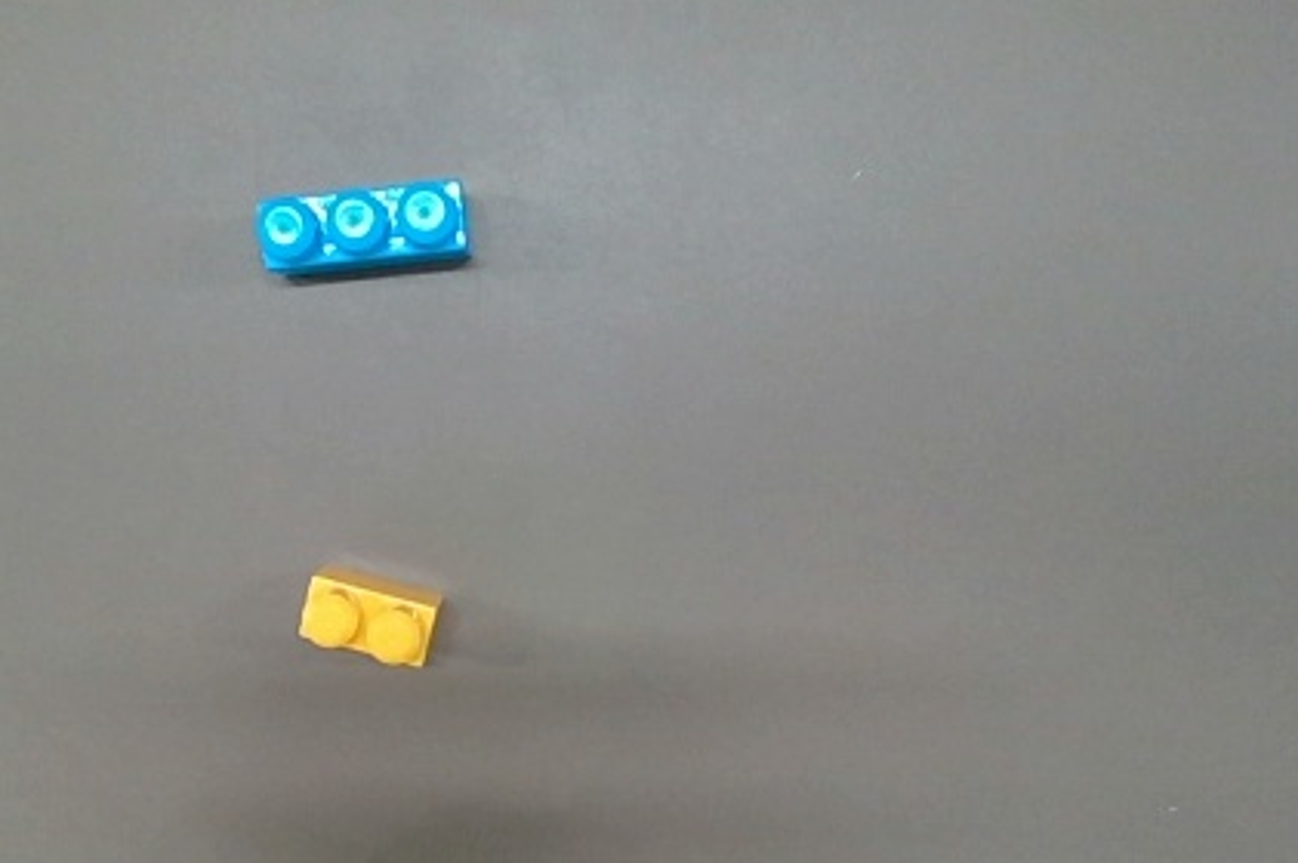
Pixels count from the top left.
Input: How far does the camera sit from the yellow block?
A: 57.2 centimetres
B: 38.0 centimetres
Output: A
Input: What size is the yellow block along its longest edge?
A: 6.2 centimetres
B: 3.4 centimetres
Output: A
